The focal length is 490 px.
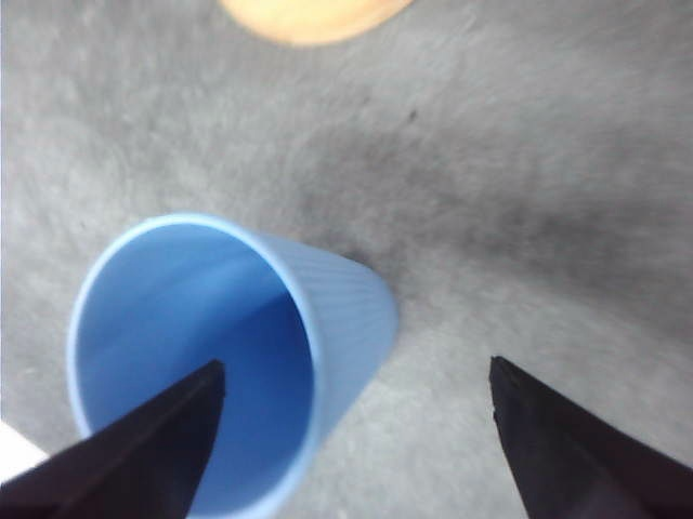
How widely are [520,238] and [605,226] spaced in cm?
3.1

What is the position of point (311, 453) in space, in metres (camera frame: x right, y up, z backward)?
(-0.010, -0.046, -0.115)

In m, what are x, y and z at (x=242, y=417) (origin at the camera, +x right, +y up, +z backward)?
(-0.040, -0.056, -0.172)

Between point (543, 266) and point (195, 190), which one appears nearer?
point (543, 266)

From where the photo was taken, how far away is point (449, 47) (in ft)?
0.689

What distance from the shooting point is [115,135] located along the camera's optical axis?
0.279 meters

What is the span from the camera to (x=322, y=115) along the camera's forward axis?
232 millimetres

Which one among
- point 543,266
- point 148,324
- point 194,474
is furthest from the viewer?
point 543,266

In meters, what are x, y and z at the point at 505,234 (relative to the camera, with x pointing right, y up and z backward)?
(0.061, 0.010, -0.201)

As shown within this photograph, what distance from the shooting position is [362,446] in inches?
8.85

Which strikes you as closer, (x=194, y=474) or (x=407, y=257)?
(x=194, y=474)

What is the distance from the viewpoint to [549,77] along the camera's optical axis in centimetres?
19.6

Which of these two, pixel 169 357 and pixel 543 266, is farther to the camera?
pixel 543 266

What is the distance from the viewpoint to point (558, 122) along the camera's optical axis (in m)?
0.194

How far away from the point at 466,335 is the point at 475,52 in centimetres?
11.9

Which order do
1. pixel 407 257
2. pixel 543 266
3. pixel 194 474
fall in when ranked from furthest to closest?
pixel 407 257 > pixel 543 266 > pixel 194 474

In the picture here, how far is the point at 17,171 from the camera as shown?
1.015 feet

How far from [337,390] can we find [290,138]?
148 mm

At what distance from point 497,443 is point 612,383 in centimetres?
5.1

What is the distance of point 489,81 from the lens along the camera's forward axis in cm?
20.4

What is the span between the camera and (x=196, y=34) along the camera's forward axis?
259 millimetres

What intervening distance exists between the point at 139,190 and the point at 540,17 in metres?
0.216

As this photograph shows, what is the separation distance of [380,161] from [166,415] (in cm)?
15.4
